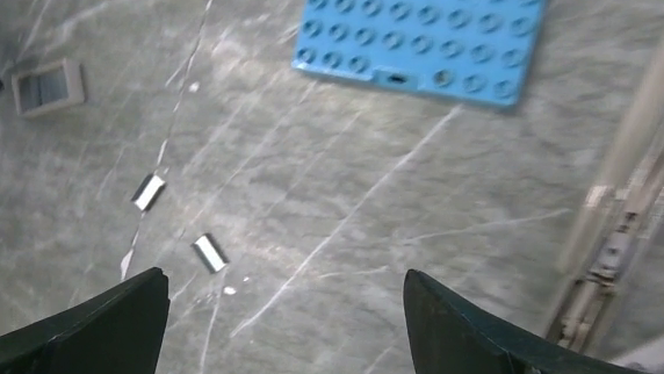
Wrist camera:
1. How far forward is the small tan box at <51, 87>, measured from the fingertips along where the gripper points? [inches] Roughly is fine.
Around 9in forward.
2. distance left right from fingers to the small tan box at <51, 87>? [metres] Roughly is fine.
Maybe 0.19m left.
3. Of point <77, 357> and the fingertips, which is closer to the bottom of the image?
Point <77, 357> is nearer the bottom of the image than the fingertips.
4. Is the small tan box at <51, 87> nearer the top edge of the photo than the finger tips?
Yes.
